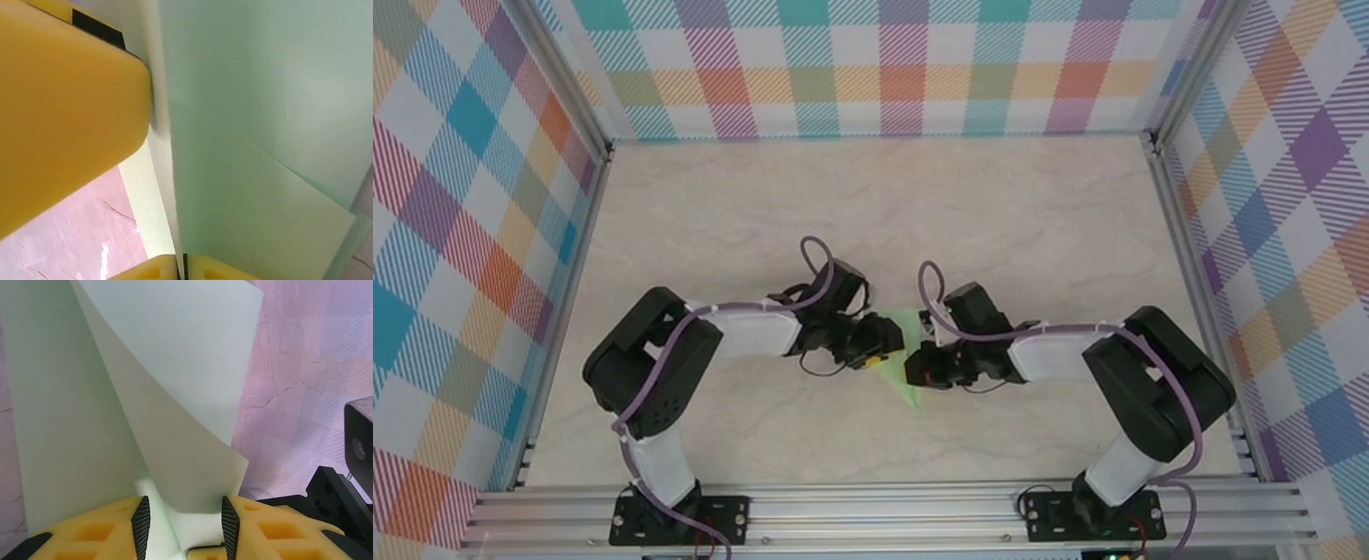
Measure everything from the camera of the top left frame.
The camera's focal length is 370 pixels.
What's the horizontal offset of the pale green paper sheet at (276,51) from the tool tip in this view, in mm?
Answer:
right 18 mm
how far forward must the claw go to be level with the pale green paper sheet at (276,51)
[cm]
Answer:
0.5 cm
